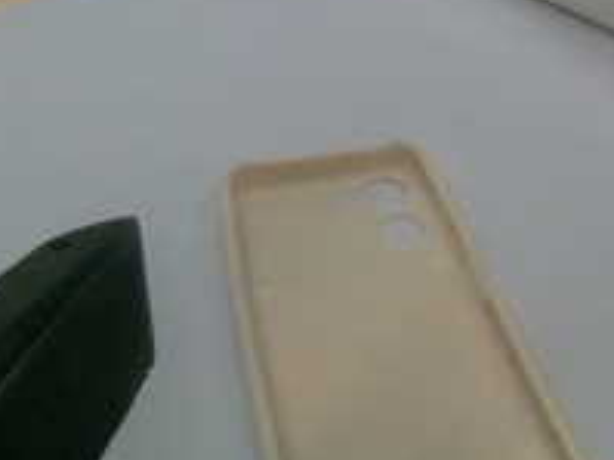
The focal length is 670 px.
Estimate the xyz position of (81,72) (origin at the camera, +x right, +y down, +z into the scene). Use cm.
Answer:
(-10.2, -7.2, 31.7)

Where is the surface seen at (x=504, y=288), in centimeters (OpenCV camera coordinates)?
(6.9, 2.0, 22.8)

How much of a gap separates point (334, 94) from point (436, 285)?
0.117 meters

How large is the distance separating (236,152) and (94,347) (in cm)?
20.1

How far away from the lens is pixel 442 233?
247mm

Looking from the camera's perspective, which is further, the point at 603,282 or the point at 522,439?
the point at 603,282

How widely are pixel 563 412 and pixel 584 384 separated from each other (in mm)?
13

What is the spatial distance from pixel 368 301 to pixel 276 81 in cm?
13.2

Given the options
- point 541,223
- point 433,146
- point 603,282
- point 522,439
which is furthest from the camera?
point 433,146

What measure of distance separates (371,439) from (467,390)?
1.32 inches

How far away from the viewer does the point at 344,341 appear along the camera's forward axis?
0.705ft

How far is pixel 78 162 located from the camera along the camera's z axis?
0.274m

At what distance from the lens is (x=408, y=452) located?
19.0cm

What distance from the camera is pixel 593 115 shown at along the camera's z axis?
0.297 metres

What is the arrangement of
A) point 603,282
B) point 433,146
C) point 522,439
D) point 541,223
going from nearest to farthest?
point 522,439, point 603,282, point 541,223, point 433,146

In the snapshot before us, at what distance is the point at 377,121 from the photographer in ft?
0.960

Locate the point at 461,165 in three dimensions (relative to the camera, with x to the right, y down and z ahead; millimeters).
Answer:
(65, -27, 273)

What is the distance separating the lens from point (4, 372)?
0.224ft

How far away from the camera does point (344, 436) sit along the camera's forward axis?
19.3cm

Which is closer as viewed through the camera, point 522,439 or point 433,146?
point 522,439

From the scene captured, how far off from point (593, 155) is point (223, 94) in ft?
0.546

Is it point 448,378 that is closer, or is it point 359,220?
point 448,378

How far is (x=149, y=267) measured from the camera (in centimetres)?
23.8
